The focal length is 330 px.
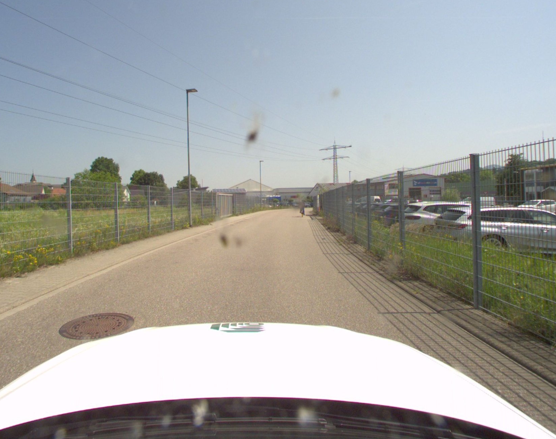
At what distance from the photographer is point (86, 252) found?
27.7 feet

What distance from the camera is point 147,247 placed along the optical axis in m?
10.0

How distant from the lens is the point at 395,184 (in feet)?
24.9

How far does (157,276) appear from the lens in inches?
249

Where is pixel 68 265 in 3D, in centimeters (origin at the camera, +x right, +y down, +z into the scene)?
(-486, 106, 702)

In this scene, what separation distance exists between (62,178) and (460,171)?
27.6 ft

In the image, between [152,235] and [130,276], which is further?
[152,235]

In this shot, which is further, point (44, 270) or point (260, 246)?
point (260, 246)

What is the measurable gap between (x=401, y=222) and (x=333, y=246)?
376cm

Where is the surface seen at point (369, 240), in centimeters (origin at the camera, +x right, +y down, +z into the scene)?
(255, 57, 987)

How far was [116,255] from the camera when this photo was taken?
8.46 m

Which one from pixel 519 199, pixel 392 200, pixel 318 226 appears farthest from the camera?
pixel 318 226

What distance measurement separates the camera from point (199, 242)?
11.7 m

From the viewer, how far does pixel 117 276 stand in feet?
20.7

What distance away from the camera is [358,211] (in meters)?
11.3

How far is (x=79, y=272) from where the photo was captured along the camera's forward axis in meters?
6.41

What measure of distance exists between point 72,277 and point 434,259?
23.9ft

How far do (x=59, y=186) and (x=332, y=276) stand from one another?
6.82 meters

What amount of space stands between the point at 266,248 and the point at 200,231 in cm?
582

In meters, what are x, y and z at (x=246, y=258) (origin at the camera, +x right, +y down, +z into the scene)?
(-0.86, 1.01, 8.51)

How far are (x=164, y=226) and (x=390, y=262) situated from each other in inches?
423

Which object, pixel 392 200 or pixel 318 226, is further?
pixel 318 226

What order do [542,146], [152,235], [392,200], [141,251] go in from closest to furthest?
1. [542,146]
2. [392,200]
3. [141,251]
4. [152,235]
